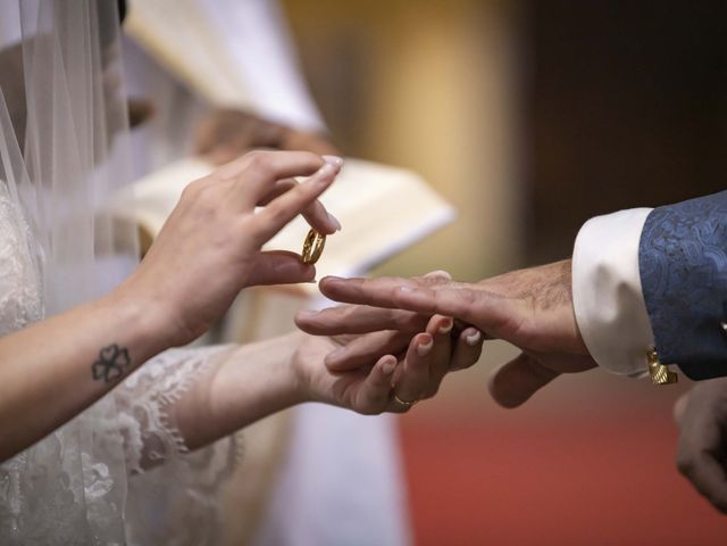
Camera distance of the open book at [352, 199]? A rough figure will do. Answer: 136 centimetres
